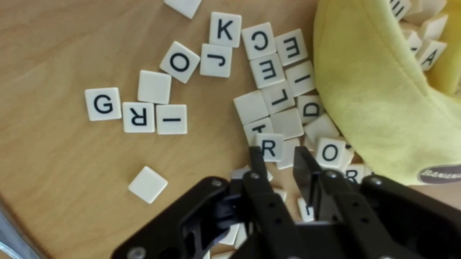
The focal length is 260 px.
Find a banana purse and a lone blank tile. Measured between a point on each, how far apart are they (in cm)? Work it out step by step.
Banana purse: at (359, 90), depth ≈ 14.9 cm
Lone blank tile: at (148, 184), depth ≈ 17.6 cm
Gap in the image plane ≈ 14.1 cm
Depth gap = 17.6 − 14.9 = 2.7 cm
Straight-line distance = √(gap in the image plane² + depth gap²) = √(14.1² + 2.7²) = 14.4 cm
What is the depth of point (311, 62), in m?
0.174
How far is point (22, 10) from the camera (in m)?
0.150
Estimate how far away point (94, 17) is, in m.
0.155
